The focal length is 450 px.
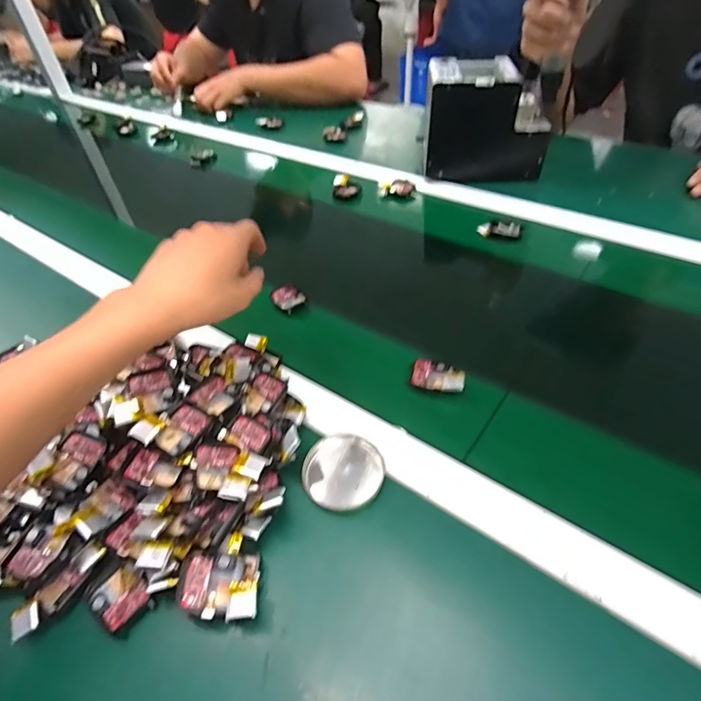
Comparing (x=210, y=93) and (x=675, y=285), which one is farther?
(x=210, y=93)

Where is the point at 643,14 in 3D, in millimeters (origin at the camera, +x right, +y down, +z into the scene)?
(468, -538, 716)

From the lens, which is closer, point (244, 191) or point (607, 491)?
point (607, 491)

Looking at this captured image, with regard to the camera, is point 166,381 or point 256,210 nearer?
point 166,381

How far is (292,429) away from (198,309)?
0.12 m

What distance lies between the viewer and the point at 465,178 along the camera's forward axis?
28.43 inches

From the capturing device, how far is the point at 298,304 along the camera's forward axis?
0.53m

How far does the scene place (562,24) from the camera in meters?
0.59

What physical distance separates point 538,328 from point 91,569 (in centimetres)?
87.6

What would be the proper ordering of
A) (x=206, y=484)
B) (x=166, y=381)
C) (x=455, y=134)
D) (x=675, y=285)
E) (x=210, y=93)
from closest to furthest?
1. (x=206, y=484)
2. (x=166, y=381)
3. (x=455, y=134)
4. (x=675, y=285)
5. (x=210, y=93)

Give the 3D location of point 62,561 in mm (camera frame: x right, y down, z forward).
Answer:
(-206, 151, 320)

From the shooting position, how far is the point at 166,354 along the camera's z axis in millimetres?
416

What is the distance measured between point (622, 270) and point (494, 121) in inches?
18.56

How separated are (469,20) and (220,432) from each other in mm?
1556

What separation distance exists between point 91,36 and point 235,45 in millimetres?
446

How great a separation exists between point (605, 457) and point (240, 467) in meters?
0.52

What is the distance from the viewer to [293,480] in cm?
36.5

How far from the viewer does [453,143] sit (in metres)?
0.68

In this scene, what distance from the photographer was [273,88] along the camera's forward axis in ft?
3.33

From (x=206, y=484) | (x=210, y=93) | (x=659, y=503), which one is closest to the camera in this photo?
(x=206, y=484)

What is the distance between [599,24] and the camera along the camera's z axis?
31.41 inches

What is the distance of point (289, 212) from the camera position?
138.2cm

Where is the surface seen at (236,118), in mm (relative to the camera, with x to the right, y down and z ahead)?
(-261, -531, 1025)
